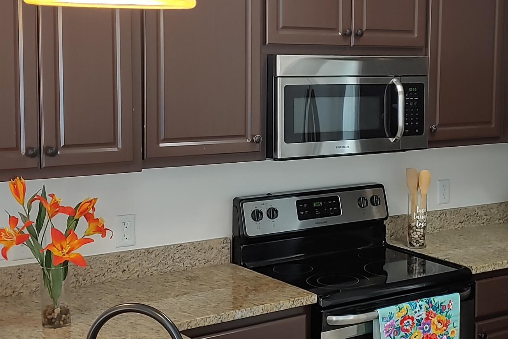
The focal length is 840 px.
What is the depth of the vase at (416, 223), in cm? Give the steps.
Opposite edges: (418, 203), (416, 248)
True size ≈ 20.0 cm
Size in pixels = √((418 - 416)² + (248 - 203)²) = 45 px
Distance = focal length · true size / size in pixels = 840 · 20.0 / 45 = 373.3 cm
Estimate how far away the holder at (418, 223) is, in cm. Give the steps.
Opposite edges: (419, 204), (415, 248)
True size ≈ 19.8 cm
Size in pixels = √((419 - 415)² + (248 - 204)²) = 44 px
Distance = focal length · true size / size in pixels = 840 · 19.8 / 44 = 378.0 cm
